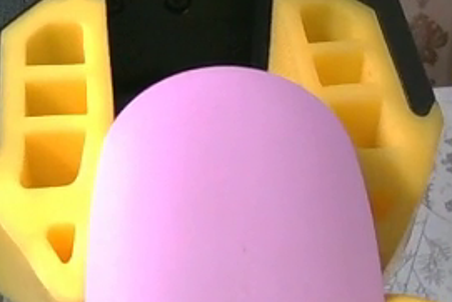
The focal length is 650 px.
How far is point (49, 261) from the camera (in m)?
0.097
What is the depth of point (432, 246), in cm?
51.6
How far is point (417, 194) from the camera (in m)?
0.111
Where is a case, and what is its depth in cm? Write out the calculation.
Pixel: (232, 267)
Edge pixels: (85, 271), (381, 271)
Size in pixels = 381 - 85 = 296 px
True size ≈ 3.8 cm
Distance = focal length × true size / size in pixels = 650 × 3.8 / 296 = 8.3 cm
